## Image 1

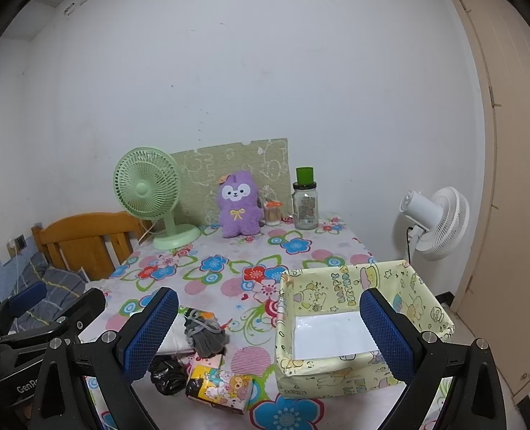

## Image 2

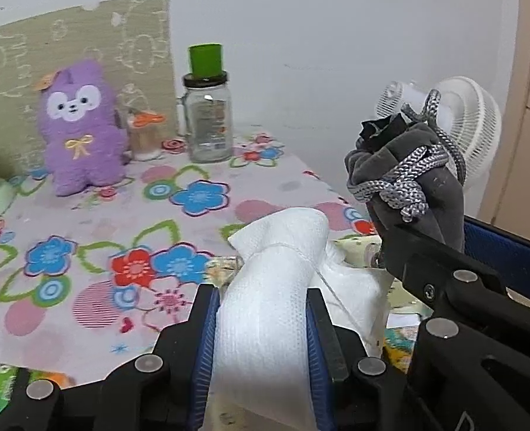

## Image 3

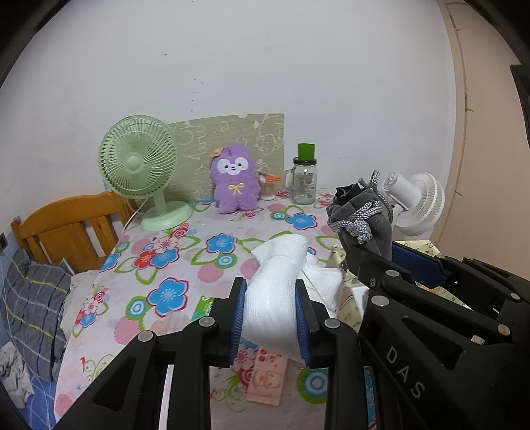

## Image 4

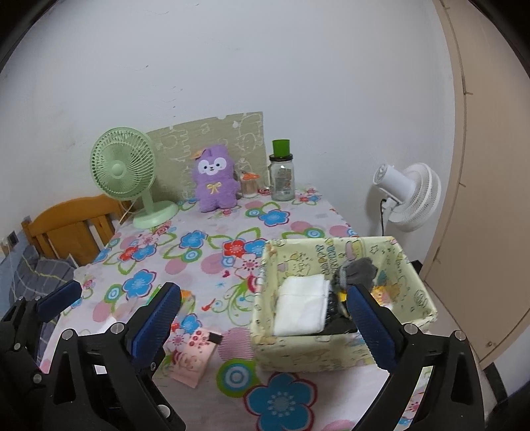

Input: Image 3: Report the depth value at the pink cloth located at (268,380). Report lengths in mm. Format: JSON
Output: {"value_mm": 199}
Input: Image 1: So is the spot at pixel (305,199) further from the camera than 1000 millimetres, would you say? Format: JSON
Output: {"value": false}
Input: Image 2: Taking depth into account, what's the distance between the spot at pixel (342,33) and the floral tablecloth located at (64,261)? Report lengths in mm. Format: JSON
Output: {"value_mm": 688}
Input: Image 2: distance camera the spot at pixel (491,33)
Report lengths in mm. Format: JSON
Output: {"value_mm": 861}
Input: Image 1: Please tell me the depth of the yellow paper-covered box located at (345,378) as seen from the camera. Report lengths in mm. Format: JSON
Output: {"value_mm": 164}
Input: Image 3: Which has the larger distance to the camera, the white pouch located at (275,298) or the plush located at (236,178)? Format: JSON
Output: {"value": "plush"}
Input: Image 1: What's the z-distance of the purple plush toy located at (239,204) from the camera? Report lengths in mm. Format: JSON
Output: {"value_mm": 676}
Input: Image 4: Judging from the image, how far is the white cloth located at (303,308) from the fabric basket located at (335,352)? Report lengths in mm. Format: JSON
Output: {"value_mm": 86}
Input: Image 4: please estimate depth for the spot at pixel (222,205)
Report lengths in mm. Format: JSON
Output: {"value_mm": 622}
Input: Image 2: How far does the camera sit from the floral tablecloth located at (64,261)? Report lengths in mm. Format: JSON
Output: {"value_mm": 384}
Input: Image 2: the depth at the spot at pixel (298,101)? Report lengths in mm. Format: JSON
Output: {"value_mm": 755}
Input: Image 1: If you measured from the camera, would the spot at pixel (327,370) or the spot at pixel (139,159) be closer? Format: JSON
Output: {"value": "spot at pixel (327,370)"}
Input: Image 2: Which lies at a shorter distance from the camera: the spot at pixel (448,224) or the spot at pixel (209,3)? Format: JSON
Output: {"value": "spot at pixel (448,224)"}
